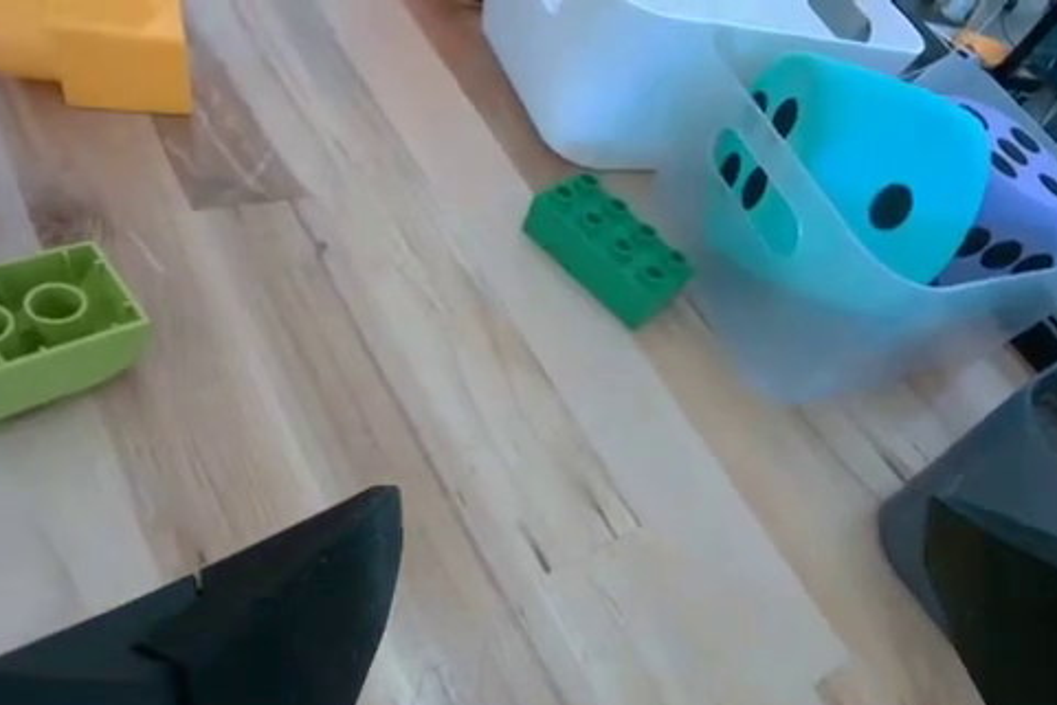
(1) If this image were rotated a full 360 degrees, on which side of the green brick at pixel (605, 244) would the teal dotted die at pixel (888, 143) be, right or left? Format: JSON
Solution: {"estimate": "right"}
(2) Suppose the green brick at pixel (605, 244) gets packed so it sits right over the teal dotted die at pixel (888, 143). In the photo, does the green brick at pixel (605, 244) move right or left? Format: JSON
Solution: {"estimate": "right"}
